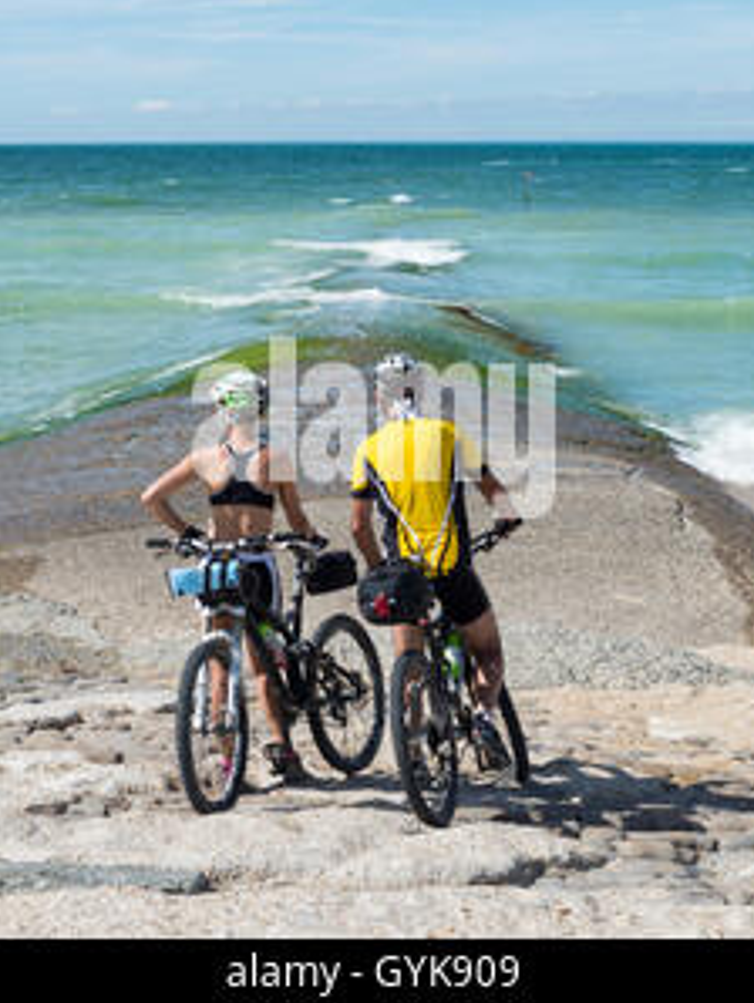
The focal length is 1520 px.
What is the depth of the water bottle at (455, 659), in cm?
697.3
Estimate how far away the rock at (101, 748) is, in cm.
810.2
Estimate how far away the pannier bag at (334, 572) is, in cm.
686.3
